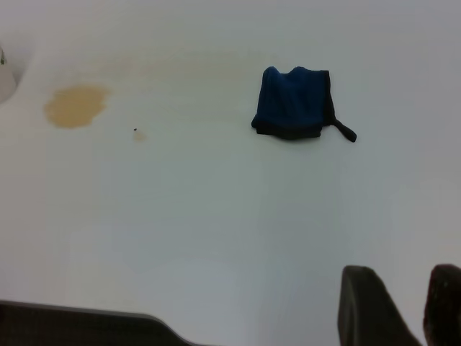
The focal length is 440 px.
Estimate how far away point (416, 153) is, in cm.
56.4
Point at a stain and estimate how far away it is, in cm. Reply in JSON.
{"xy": [75, 106], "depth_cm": 62.5}
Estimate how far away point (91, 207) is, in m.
0.534
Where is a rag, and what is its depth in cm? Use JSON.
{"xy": [293, 102], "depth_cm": 59.7}
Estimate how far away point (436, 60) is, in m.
0.657
